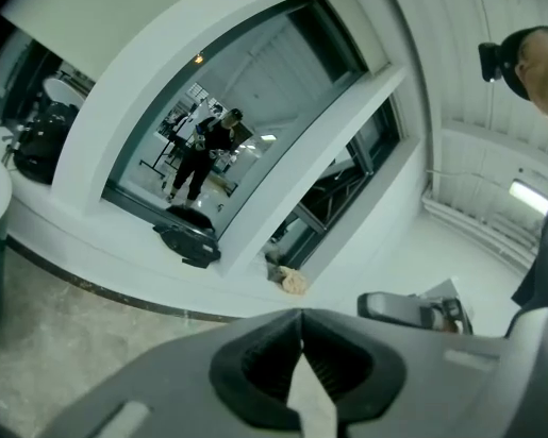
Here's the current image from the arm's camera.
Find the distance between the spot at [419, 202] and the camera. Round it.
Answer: Estimated at 184 centimetres.
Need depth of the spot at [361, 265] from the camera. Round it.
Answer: It's about 165 centimetres away.
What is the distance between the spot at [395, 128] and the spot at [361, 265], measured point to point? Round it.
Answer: I'd say 158 centimetres.
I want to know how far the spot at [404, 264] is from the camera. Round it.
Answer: About 188 centimetres from the camera.
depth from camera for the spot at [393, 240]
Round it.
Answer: I'd estimate 187 centimetres.
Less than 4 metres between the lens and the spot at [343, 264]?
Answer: Yes
